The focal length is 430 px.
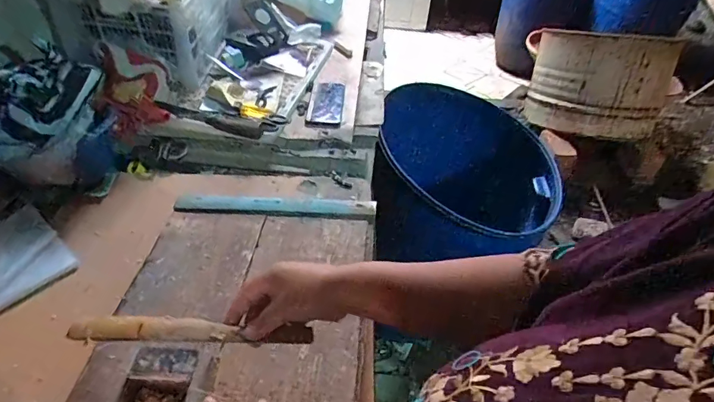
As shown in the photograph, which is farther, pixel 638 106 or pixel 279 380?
pixel 638 106

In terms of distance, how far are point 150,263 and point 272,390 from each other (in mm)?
266

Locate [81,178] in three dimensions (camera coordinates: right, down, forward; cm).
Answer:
(-48.1, -4.0, 75.4)

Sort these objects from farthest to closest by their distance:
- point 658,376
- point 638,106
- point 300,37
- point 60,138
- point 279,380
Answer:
point 638,106, point 300,37, point 60,138, point 279,380, point 658,376

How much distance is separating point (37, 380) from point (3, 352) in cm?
7.0

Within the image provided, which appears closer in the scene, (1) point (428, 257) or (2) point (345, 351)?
(2) point (345, 351)

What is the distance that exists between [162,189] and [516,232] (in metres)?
0.727

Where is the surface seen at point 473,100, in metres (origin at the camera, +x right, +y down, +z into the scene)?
(0.350, -0.301, 1.296)

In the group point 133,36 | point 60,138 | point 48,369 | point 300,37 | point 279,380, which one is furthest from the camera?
point 300,37

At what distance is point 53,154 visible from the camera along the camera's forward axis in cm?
72.6

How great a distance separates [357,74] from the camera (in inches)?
43.73

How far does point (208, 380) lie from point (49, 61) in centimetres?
63.7

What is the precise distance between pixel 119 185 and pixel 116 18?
1.149 ft

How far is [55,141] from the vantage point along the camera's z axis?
719 mm

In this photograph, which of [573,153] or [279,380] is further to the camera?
[573,153]

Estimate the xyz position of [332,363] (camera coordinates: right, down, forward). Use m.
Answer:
(-0.028, 0.184, 0.489)

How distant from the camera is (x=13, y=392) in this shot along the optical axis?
515 millimetres

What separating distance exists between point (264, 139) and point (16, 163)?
0.413 meters

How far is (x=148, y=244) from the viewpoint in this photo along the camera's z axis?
0.693m

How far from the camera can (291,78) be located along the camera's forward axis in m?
1.046

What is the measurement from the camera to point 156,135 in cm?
86.6

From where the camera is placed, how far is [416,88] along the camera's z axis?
125.4cm

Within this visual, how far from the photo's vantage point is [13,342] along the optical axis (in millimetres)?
560
